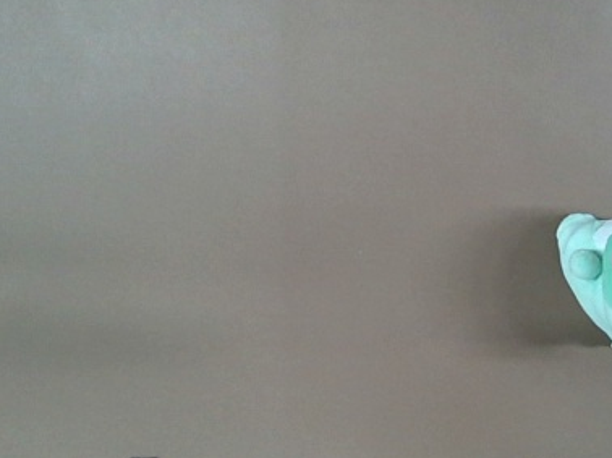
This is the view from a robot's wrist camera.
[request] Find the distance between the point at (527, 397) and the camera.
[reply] 57.9 centimeters.
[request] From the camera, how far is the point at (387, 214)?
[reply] 57.2 centimeters.
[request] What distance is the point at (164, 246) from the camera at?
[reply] 61.7 centimeters.
